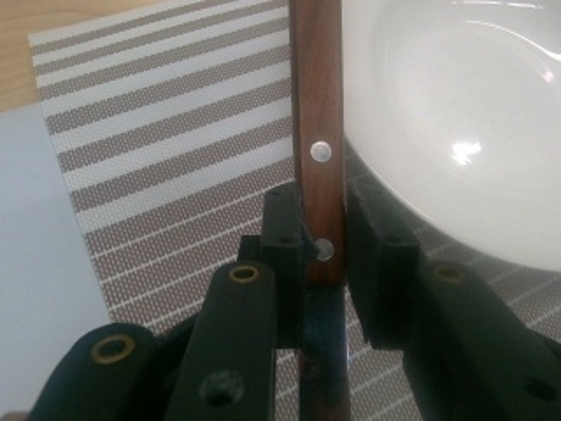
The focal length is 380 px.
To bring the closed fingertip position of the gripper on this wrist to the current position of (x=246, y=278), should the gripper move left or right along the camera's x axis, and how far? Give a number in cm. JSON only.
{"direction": "left", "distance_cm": 1.8}

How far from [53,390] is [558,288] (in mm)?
224

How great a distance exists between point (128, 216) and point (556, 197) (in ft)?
0.701

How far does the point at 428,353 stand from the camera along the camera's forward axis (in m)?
0.068

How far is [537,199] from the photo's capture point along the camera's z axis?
0.625ft

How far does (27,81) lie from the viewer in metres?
0.224

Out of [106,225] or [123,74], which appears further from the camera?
[123,74]

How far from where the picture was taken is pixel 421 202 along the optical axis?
163 millimetres

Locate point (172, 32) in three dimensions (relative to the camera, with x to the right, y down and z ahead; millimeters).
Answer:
(-65, -107, 229)

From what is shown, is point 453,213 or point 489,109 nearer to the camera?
point 453,213

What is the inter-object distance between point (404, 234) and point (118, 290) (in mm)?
138

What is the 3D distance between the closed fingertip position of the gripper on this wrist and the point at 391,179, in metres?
0.067

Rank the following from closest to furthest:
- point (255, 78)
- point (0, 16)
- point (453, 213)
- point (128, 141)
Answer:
point (453, 213), point (128, 141), point (255, 78), point (0, 16)

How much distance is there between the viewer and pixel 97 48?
0.223 m

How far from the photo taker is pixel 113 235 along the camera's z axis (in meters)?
0.179

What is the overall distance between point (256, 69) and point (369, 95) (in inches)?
2.73

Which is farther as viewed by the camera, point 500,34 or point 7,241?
point 500,34

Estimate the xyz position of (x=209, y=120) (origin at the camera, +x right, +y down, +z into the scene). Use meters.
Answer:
(-0.038, -0.048, 0.204)

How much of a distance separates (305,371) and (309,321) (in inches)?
0.47

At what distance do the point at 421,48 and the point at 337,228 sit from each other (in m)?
0.175

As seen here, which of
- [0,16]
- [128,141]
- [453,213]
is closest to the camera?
[453,213]

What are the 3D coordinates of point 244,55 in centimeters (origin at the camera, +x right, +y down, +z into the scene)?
(-2.1, -9.0, 22.1)

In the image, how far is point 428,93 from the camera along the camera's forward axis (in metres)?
0.219

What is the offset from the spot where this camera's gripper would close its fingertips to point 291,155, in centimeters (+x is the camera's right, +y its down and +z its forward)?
(-0.5, -3.1, 9.0)

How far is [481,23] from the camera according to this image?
0.769ft

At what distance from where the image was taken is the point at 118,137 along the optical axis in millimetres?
196

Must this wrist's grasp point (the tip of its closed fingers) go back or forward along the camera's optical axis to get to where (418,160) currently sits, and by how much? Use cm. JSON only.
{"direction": "forward", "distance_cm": 6.9}
